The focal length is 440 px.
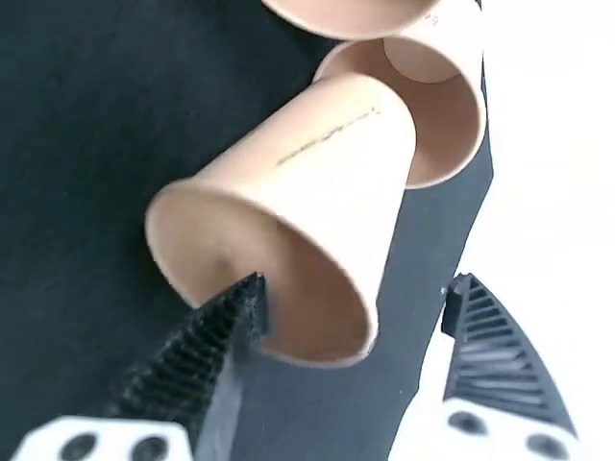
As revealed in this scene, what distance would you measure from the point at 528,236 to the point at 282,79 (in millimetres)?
435

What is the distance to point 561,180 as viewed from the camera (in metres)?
0.497

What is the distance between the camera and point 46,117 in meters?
0.115

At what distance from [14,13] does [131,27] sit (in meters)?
0.033

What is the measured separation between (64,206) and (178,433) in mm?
78

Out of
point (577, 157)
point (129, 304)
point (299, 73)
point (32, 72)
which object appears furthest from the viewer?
point (577, 157)

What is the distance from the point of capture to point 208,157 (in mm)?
165

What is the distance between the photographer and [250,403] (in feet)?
0.722

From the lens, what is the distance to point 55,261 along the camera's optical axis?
125mm

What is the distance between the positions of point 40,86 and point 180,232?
0.060 metres

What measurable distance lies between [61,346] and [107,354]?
0.017 m

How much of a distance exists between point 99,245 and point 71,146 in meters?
0.031

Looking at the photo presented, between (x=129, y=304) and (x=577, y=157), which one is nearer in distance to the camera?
(x=129, y=304)

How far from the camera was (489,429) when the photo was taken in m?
0.073

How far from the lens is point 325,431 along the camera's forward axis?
30.3 centimetres

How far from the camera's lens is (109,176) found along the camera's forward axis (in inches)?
5.24

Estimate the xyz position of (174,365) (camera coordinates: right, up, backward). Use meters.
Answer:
(-0.028, -0.031, -0.095)

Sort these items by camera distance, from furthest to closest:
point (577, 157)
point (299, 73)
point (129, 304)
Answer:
point (577, 157) → point (299, 73) → point (129, 304)

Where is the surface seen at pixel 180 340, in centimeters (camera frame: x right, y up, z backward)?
(-2.8, -2.7, -10.1)

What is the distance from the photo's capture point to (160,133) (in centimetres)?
14.5

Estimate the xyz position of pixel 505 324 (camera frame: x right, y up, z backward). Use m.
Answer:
(0.047, -0.023, -0.101)

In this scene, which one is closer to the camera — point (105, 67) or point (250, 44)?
point (105, 67)

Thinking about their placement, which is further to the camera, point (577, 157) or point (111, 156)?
point (577, 157)
